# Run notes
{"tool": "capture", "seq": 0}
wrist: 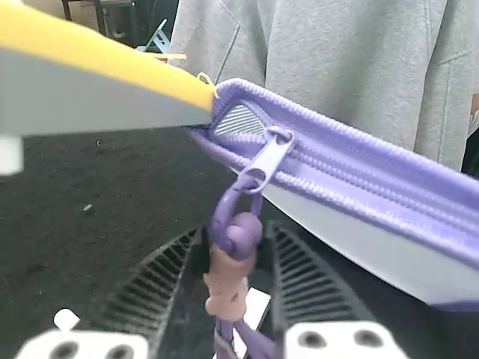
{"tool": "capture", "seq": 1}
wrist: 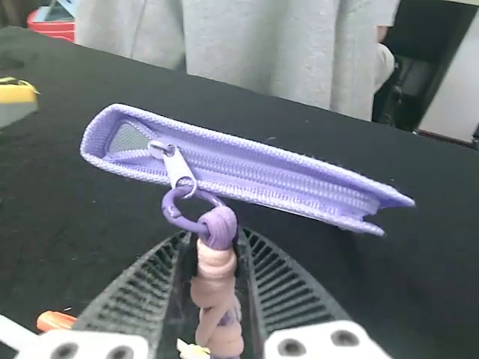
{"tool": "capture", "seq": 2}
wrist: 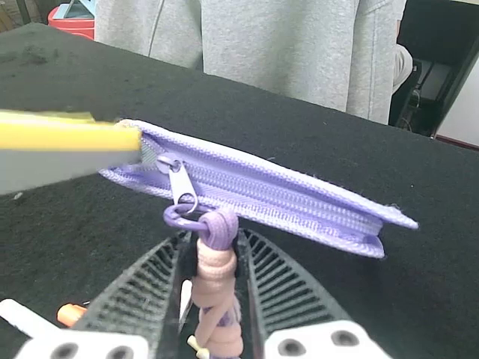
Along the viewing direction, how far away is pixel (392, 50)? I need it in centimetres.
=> 61.1 cm
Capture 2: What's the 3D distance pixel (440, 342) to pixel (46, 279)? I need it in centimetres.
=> 29.1 cm
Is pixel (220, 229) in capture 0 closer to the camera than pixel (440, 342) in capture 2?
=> yep
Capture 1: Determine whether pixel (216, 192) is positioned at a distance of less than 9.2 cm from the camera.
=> nope
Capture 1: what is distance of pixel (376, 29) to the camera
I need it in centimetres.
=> 59.7 cm
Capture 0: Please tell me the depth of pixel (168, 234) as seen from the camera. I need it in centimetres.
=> 31.2 cm
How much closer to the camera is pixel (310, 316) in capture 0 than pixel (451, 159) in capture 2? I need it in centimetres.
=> 31.5 cm
